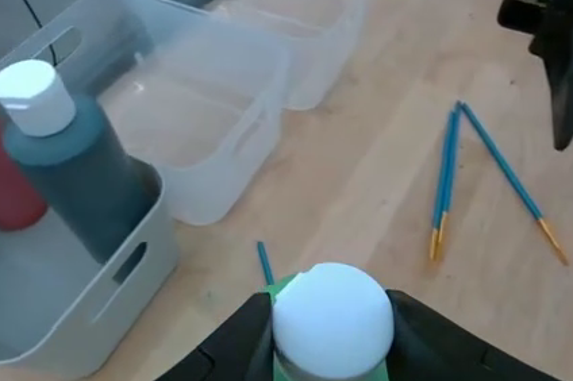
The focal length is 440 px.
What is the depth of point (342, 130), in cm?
39.4
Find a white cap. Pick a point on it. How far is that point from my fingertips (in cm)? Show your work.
Where the fingertips would meet: at (323, 306), depth ~ 11.0 cm
White cap: at (29, 89), depth ~ 18.5 cm
Ahead = object depth - fingertip depth = 18.5 - 11.0 = 7.5 cm
Right of the fingertips ~ -11.8 cm
Down from the fingertips ~ -7.9 cm
Straight-line distance = sqrt(ahead**2 + right**2 + down**2) = sqrt(7.5**2 + (-11.8)**2 + (-7.9)**2) = 16.1 cm
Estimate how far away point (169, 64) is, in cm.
42.7
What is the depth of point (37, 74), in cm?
18.8
